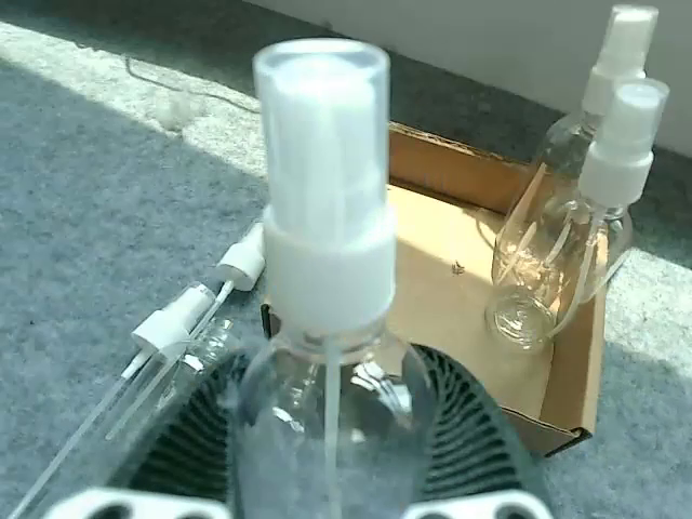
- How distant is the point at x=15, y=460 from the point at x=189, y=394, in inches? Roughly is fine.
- 7 inches.
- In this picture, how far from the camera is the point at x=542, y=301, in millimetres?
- 284 millimetres.
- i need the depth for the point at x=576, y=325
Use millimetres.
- 251 millimetres.
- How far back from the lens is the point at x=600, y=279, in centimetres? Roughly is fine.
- 22 centimetres.
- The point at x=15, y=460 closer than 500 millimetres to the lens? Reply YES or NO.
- YES.
